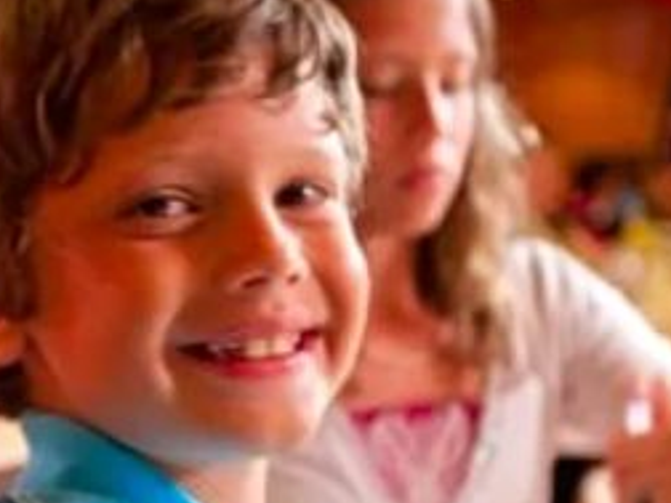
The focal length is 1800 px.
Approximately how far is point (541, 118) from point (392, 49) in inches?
455

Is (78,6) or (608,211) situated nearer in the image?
(78,6)

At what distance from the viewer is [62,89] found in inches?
26.7

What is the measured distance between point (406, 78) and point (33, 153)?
0.69m

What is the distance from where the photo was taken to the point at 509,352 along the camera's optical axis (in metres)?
1.54

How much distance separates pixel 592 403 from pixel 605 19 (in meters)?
11.0

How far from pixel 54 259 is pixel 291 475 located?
2.45 ft

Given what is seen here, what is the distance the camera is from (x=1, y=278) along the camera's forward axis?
0.73 meters

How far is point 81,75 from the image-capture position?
0.68 metres

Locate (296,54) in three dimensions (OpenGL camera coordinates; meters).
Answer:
(-0.02, 0.08, -0.72)

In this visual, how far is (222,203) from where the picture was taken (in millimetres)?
688

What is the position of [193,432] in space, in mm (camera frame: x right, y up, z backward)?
(-56, -71, -701)

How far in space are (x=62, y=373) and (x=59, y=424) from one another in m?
0.03

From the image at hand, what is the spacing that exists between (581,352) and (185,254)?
0.96m

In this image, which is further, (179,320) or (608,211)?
(608,211)

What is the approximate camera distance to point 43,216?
2.31 feet

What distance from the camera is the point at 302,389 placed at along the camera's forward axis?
2.38 ft

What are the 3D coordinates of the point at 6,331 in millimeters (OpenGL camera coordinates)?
(-138, -33, -749)

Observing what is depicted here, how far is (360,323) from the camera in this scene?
77 centimetres

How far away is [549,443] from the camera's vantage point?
1.57m
